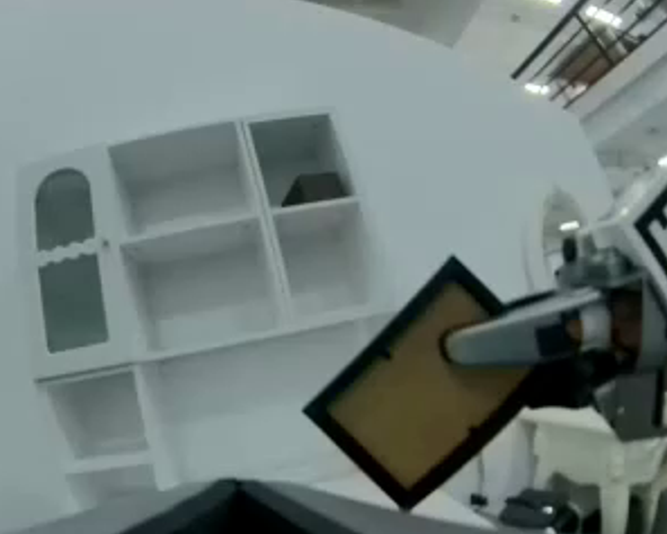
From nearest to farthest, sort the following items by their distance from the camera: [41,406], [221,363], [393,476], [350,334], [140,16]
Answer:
[393,476]
[41,406]
[221,363]
[350,334]
[140,16]

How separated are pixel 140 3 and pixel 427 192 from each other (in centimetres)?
161.6

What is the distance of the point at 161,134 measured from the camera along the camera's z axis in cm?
90.1

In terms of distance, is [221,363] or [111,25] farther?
[111,25]

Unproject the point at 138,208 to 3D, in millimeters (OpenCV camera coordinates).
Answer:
(-658, -225, 1052)

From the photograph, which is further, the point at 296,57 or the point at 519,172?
the point at 519,172

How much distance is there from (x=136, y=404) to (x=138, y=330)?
0.932 feet

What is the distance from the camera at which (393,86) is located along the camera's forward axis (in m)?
1.513

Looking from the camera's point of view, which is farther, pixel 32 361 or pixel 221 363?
pixel 221 363

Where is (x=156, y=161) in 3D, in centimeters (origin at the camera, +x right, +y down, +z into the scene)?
(-55.2, -36.7, 100.0)

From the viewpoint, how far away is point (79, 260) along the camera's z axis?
738 millimetres

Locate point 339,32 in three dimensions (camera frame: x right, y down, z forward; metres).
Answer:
(0.085, -1.112, 1.541)

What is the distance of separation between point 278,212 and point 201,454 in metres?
0.790

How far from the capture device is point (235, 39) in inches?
54.04

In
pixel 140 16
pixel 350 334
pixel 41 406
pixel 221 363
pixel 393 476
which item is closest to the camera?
pixel 393 476

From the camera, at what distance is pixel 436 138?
149.1cm

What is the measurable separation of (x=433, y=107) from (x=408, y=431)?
5.232 ft

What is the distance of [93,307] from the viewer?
28.32 inches

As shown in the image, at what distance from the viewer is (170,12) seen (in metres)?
1.344

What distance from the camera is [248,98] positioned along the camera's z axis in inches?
50.99

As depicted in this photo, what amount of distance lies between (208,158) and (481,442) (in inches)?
44.26

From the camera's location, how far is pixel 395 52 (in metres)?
1.595

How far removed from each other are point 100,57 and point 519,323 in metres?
1.764
